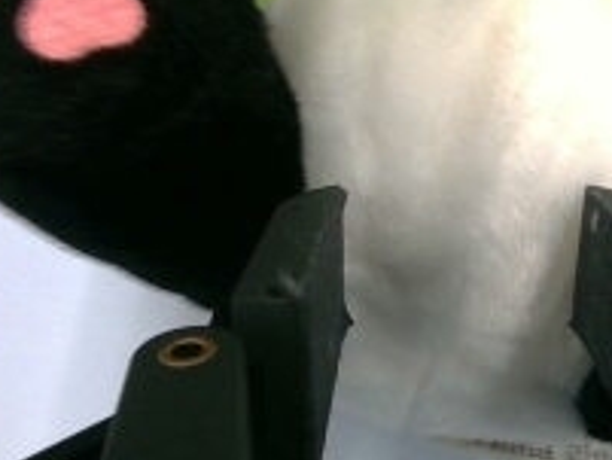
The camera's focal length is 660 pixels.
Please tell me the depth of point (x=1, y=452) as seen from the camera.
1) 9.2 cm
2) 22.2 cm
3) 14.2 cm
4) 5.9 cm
2) 22.2 cm
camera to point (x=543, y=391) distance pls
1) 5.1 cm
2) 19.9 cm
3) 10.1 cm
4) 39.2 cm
3) 10.1 cm
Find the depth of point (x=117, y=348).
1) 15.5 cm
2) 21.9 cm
2) 21.9 cm
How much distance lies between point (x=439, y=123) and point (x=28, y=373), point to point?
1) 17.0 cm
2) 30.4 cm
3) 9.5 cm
1) 17.0 cm
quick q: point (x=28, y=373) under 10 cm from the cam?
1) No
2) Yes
1) No
